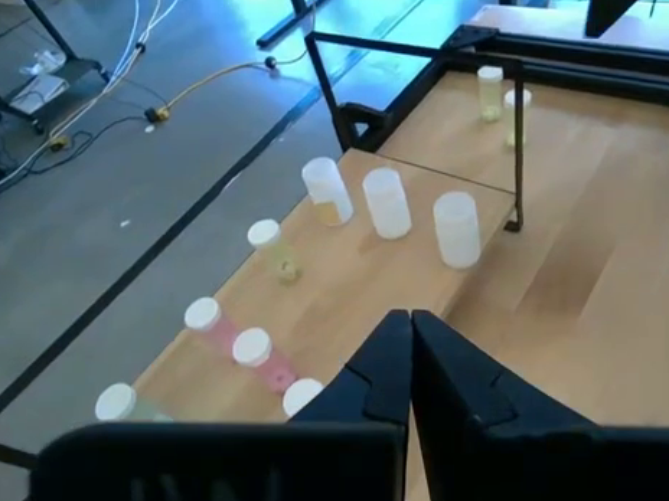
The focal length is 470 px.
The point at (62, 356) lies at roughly 1.70 m from the camera.
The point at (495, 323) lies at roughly 0.39 m from the camera.
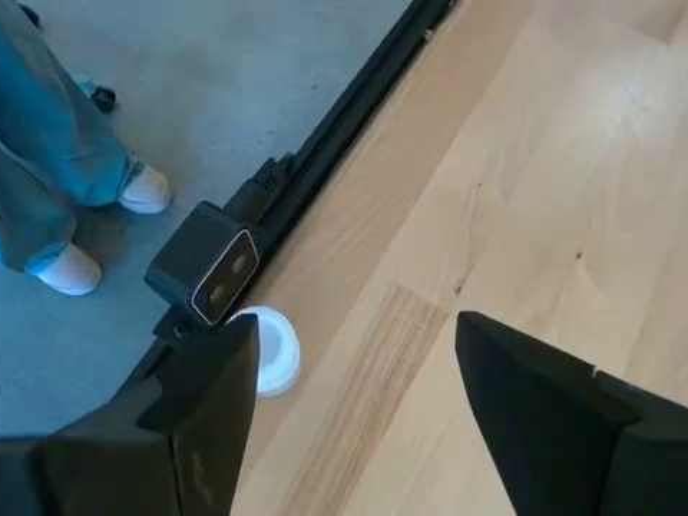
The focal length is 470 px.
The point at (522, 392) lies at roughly 0.08 m from the camera.
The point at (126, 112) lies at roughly 0.72 m from the camera.
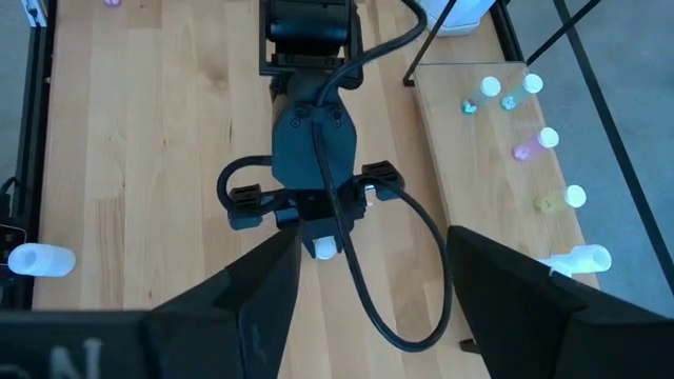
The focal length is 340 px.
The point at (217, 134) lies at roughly 0.48 m from the camera.
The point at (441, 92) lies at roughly 0.51 m from the camera.
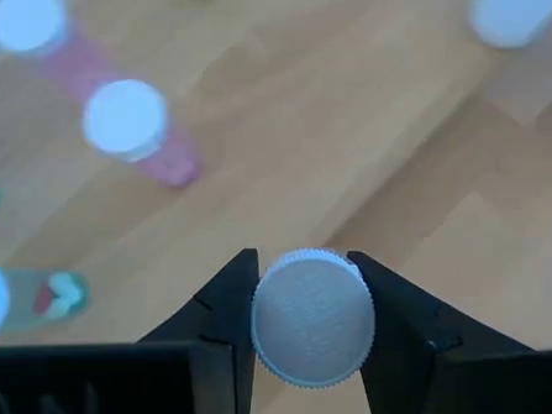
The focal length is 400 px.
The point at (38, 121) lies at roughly 0.20 m from the camera.
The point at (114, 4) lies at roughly 0.21 m from the camera.
